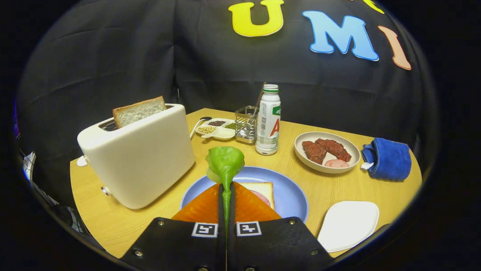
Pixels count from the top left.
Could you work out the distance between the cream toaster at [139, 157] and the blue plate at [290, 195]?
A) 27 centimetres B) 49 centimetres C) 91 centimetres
A
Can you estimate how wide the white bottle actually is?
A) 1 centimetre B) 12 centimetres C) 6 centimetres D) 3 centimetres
C
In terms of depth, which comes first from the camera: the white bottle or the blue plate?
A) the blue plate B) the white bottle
A
